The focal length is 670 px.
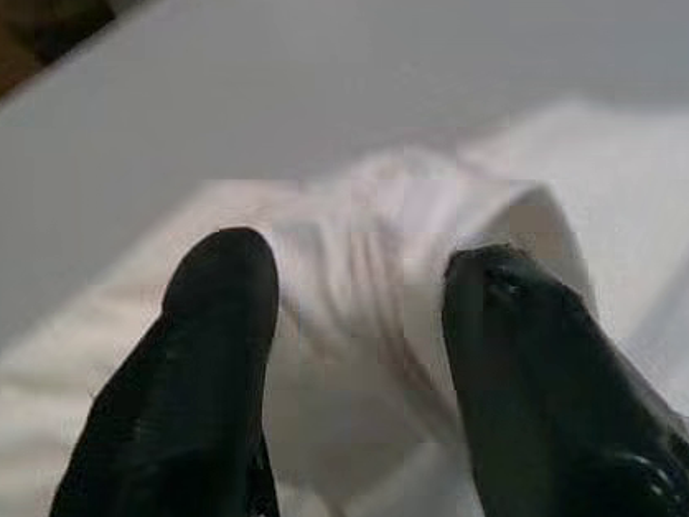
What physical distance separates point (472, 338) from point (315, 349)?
33mm

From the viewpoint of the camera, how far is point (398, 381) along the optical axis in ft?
0.379

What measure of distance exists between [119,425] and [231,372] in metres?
0.012

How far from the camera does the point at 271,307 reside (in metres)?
0.089

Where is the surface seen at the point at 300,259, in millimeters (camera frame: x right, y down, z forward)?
(-8, 0, 114)

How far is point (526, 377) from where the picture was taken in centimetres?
7.3

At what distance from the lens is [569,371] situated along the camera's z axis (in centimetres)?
7.0

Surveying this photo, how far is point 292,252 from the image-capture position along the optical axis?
4.52 inches

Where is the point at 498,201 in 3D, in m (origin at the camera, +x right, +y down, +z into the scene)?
(0.025, -0.009, 0.111)

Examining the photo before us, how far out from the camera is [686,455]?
67 mm

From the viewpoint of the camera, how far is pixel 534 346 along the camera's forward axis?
74 millimetres

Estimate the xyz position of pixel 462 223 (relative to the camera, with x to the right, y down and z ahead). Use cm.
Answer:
(1.8, -0.6, 10.6)

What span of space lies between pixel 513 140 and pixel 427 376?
0.682 ft

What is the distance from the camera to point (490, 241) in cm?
10.8

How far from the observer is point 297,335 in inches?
4.41
